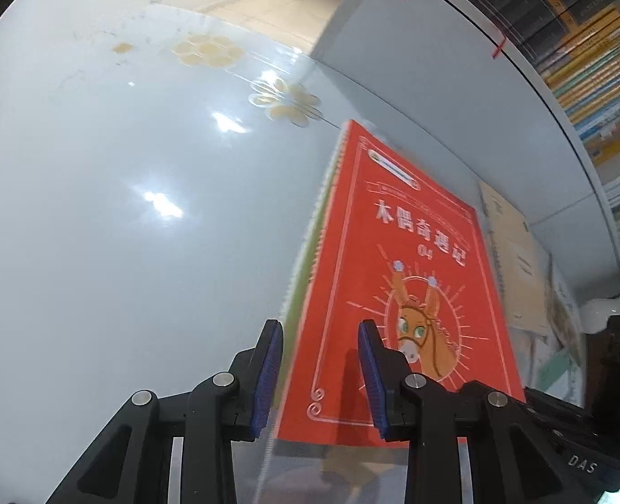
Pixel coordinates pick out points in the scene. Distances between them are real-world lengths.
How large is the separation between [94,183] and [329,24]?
29.3 centimetres

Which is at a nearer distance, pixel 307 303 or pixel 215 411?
pixel 215 411

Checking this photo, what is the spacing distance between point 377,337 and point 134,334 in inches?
4.76

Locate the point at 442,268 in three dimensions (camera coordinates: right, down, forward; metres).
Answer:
(0.093, 0.011, 0.181)

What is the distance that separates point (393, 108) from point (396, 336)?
303 millimetres

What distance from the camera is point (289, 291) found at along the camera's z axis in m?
0.157

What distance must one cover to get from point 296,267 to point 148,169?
0.120 metres

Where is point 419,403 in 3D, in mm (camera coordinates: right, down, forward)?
(31, 43, 66)

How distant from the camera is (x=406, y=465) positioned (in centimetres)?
14.5

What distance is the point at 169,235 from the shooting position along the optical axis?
150mm

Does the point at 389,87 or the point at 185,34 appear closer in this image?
the point at 185,34

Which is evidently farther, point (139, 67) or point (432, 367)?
point (139, 67)

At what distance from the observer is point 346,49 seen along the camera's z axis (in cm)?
26.9

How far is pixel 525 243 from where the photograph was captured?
1.151ft

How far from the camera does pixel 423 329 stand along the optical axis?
151 mm

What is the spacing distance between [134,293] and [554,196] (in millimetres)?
562

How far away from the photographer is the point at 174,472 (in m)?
0.098

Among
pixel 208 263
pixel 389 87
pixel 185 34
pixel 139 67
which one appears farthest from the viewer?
pixel 389 87

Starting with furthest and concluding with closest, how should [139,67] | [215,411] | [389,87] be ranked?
[389,87] → [139,67] → [215,411]

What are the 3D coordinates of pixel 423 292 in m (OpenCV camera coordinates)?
(0.070, 0.025, 0.162)

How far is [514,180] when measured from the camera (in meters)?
0.346

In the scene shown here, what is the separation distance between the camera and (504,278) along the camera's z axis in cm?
28.1

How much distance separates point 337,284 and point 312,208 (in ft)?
0.248
